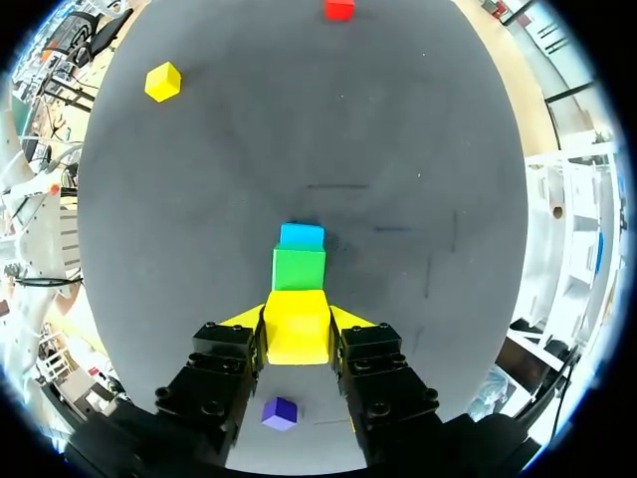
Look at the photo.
I need the actual distance from the blue cube at pixel (301, 236) to the green cube at pixel (300, 270), not the on-screen one. -> 0.031 meters
In this picture, how far from the camera is the yellow cube at pixel (297, 321)? -> 0.088 meters
Give me the direct distance from the spot at (141, 337) to the yellow cube at pixel (297, 321). -> 0.251 meters
